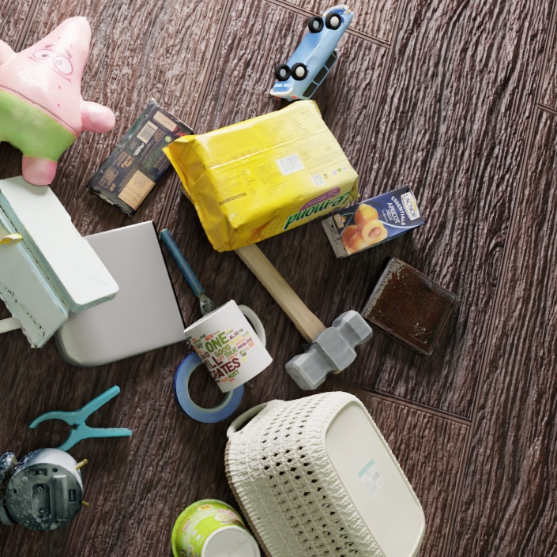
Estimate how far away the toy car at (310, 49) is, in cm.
100.6
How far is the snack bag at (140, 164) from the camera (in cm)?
96.0
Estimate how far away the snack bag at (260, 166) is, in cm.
94.5
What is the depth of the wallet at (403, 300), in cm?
100.9
